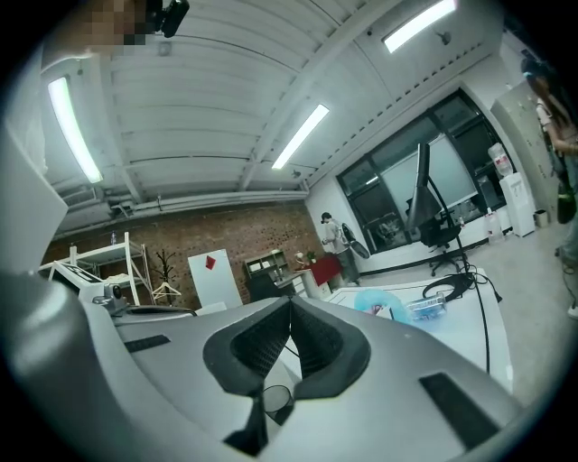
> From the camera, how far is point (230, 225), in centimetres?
257.1 centimetres
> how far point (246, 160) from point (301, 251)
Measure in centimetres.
229.7 centimetres
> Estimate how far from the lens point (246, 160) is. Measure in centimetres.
214.5 centimetres
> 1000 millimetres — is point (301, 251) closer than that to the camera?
no
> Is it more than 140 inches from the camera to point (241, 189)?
no
